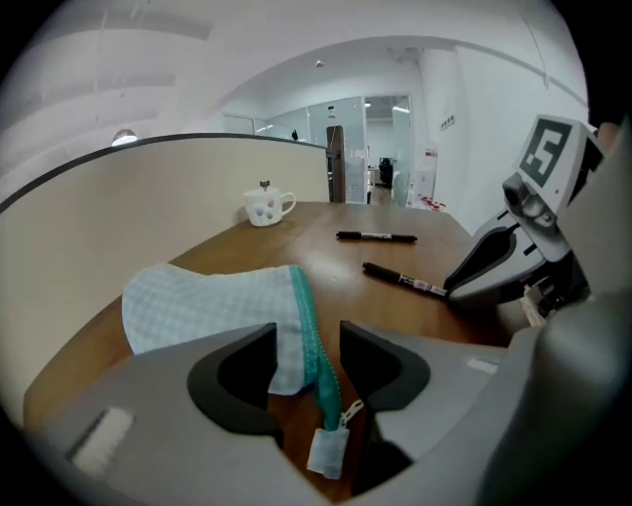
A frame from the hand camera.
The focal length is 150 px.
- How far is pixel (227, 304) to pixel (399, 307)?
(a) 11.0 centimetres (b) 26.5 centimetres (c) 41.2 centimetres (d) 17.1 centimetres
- (d) 17.1 centimetres
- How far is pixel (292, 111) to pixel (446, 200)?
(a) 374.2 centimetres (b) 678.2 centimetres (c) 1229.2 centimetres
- (a) 374.2 centimetres
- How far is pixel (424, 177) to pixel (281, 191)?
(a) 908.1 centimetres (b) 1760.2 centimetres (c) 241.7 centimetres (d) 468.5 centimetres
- (c) 241.7 centimetres
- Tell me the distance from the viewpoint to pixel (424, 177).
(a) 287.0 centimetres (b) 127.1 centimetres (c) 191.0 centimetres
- (c) 191.0 centimetres
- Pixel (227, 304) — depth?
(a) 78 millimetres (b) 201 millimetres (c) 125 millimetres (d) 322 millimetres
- (c) 125 millimetres
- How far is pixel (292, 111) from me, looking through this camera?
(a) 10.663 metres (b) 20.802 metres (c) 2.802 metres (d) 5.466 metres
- (c) 2.802 metres
